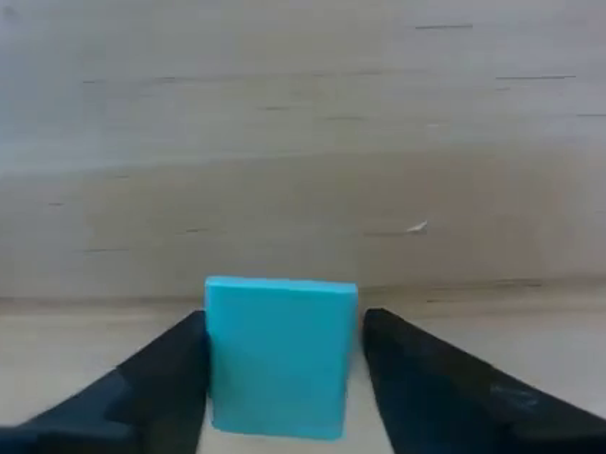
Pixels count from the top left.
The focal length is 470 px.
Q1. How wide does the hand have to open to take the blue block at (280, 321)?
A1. around 2.7 centimetres

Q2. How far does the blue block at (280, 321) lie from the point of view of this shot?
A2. around 8.9 centimetres

